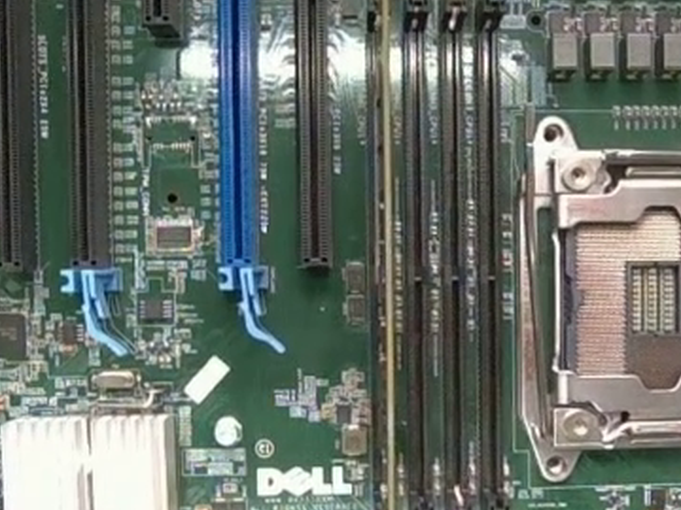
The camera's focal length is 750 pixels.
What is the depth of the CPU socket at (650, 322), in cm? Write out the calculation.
Actual span ≈ 8.4 cm
Edges: (646, 152), (654, 449)
Span in the image = √((654 - 646)² + (449 - 152)²) = 297 px
Distance = focal length × actual span / span in the image = 750 × 8.4 / 297 = 21.2 cm
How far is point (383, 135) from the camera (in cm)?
20.4
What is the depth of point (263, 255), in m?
0.209
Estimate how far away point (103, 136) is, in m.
0.205
